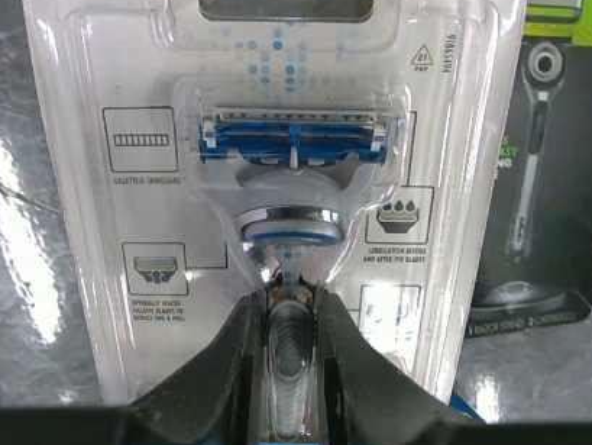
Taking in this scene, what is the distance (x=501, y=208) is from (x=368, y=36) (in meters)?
0.156

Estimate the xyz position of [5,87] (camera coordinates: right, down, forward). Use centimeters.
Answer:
(-11.7, -5.4, 22.8)

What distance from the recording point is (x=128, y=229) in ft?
0.460

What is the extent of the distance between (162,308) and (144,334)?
1.1cm

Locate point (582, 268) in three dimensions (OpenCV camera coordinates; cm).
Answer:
(14.1, 2.3, 27.6)

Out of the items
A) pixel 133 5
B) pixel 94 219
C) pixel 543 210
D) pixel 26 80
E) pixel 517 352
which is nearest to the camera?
pixel 133 5

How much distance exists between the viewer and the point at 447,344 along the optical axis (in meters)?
0.159

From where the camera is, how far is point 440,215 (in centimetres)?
14.1

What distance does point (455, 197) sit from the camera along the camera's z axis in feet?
0.458

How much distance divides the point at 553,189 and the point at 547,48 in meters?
0.063

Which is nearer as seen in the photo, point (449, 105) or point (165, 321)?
point (449, 105)

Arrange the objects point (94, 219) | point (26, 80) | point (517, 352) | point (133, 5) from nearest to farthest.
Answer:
point (133, 5) < point (94, 219) < point (26, 80) < point (517, 352)

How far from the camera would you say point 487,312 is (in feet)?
0.865

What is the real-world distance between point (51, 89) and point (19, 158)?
127 millimetres

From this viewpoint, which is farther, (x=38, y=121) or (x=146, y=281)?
(x=38, y=121)

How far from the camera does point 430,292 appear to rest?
151 millimetres

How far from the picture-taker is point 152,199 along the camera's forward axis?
137 mm

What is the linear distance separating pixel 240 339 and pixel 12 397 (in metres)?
0.202

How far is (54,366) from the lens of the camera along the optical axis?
261 millimetres

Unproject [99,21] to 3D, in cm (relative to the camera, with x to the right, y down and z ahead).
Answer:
(-4.1, -4.2, 11.9)

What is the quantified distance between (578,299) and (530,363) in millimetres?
88

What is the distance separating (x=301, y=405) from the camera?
14.1cm

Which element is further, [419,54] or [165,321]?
[165,321]
